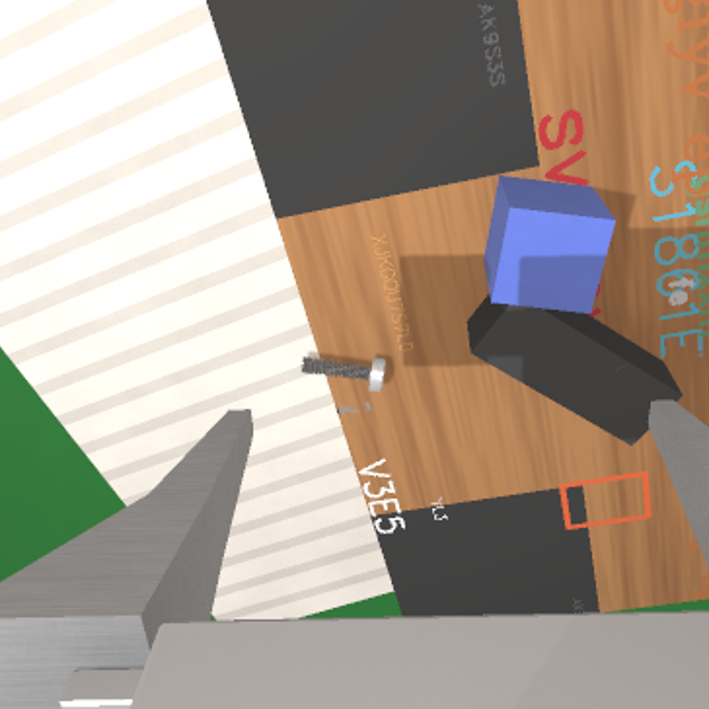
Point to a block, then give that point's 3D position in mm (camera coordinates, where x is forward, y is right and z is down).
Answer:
[573,363], at (283, 91, 4)

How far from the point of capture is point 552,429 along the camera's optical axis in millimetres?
335

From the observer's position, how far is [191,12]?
250mm

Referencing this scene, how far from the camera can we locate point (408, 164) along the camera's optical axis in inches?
10.72

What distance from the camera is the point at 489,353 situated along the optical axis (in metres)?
0.284

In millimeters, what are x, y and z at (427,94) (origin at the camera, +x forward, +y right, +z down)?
(257, 28, -99)

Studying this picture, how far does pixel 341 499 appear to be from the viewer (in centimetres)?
36.9

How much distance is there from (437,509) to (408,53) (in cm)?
22.5

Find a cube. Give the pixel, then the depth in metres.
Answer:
(546, 244), 0.245 metres

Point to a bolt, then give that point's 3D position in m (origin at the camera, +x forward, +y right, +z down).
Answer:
(347,371), at (0.314, -0.003, 0.007)

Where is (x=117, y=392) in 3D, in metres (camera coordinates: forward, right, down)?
(0.345, -0.112, 0.017)

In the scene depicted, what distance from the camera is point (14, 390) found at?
1.299 metres

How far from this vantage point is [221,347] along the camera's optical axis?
32.6cm

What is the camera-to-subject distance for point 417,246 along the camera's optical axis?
291 millimetres

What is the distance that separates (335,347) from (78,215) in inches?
4.83
